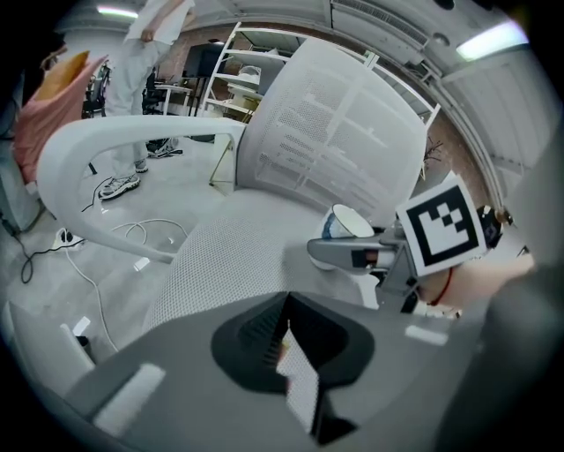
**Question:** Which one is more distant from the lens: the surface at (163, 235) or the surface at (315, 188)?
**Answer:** surface at (163, 235)

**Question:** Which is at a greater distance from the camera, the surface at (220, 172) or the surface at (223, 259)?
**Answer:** surface at (220, 172)

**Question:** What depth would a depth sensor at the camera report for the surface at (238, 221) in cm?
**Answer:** 22.0

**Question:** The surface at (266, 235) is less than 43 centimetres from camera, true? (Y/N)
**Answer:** Y.

